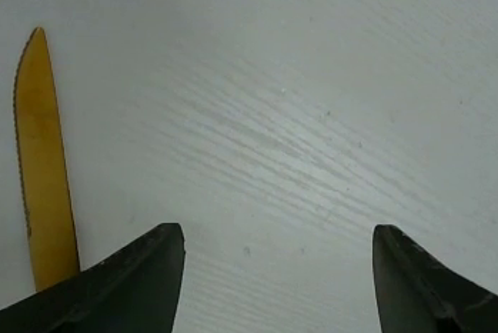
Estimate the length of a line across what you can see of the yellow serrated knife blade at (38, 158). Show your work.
Real span ≈ 1.5 cm
Opposite edges: (19, 161), (64, 156)
Apparent span = √((64 − 19)² + (161 − 156)²) = 45 px
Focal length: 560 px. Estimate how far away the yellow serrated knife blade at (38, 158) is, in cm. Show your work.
Distance = focal length × real span ÷ apparent span = 560 × 1.5 ÷ 45 = 18.7 cm
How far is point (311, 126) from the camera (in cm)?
23.4
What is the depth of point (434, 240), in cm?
25.8
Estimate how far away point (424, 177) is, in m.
0.256
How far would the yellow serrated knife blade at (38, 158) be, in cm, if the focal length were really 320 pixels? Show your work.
Distance = focal length × real span ÷ apparent span = 320 × 1.5 ÷ 45 = 10.7 cm
